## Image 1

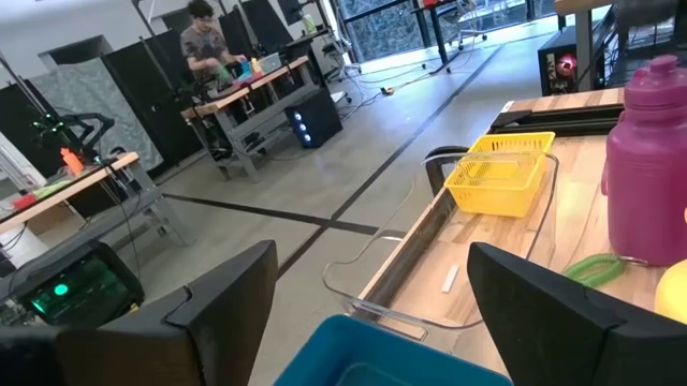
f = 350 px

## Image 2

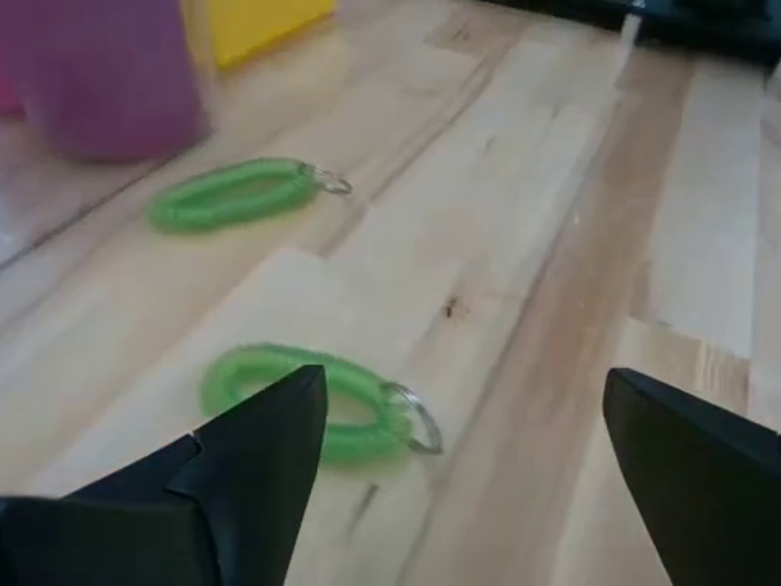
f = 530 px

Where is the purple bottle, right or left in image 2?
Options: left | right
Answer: left
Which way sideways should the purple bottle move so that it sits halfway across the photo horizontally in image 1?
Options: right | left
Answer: left
